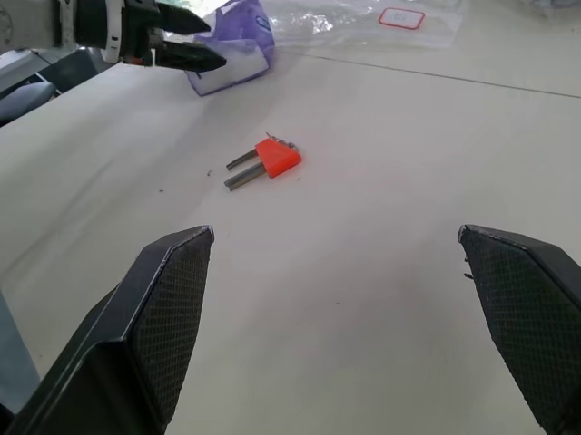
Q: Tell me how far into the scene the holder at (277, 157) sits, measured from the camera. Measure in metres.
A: 0.290 m.
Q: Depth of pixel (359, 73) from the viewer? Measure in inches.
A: 14.4 in.
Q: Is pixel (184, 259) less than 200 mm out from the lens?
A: Yes.
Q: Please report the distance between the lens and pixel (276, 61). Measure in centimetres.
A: 43.5 cm.
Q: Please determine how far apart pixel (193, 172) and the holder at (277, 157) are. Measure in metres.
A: 0.083 m.
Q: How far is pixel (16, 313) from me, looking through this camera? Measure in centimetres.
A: 26.3 cm.
